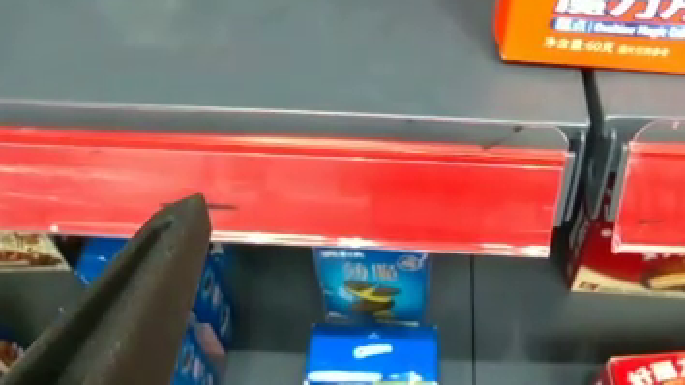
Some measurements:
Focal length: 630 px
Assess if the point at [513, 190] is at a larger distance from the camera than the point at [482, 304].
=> No
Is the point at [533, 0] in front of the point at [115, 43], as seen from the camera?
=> Yes
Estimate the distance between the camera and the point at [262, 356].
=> 60.3 cm
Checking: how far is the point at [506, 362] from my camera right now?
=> 58.0 cm
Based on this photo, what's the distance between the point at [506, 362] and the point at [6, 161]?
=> 47.4 cm
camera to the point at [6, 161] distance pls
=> 23.3 cm
